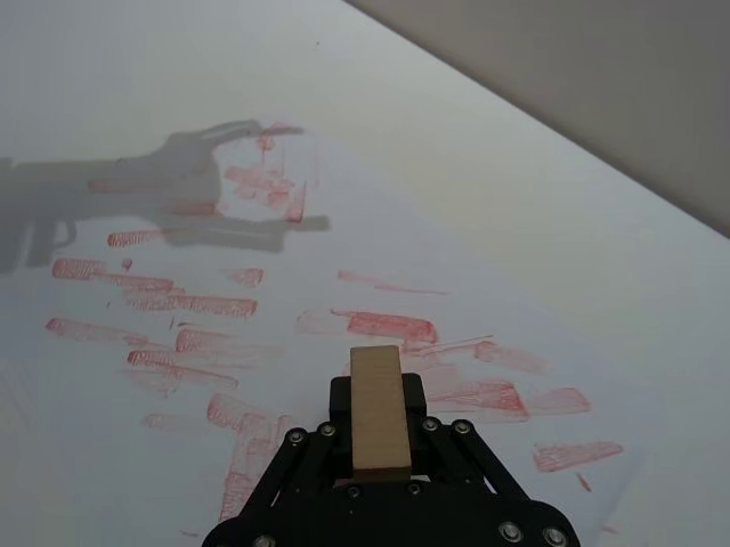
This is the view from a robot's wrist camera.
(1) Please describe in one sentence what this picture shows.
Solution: A black robotic gripper is positioned above a pale surface covered with streaky marks, with the shadow of a mechanical device visible on the left.
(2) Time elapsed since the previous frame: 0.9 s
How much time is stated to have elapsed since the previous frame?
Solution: The stated elapsed time is 0.9 seconds.
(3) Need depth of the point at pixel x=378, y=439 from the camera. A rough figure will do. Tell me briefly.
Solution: 0.14 m, roughly.
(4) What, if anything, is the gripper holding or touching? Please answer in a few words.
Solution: A rectangular tan block
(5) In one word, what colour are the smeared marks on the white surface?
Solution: Red
